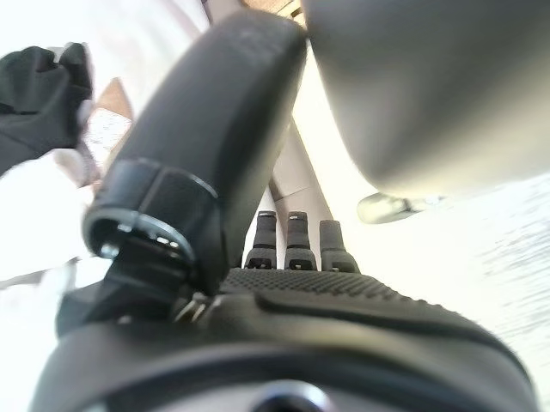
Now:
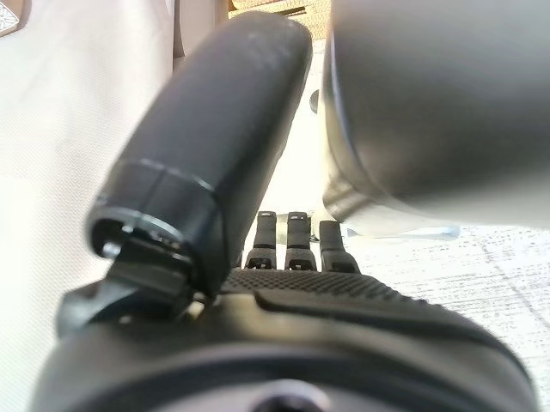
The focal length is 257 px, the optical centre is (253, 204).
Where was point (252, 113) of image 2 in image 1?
moved
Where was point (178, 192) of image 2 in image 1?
moved
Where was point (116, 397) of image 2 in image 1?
on the gripper
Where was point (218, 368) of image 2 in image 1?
on the gripper
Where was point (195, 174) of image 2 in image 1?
moved
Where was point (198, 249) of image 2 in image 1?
on the gripper
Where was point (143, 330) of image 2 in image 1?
on the gripper
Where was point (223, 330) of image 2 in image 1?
on the gripper
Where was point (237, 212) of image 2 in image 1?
on the gripper
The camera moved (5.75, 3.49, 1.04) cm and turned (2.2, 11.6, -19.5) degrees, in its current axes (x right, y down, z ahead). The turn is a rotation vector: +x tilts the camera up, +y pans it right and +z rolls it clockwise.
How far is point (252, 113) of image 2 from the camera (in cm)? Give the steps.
Match in image 1: it moved, so can't triangulate
Depth ≈ 5.9 cm
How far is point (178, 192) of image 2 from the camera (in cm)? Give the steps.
Match in image 1: it moved, so can't triangulate
Depth ≈ 4.8 cm
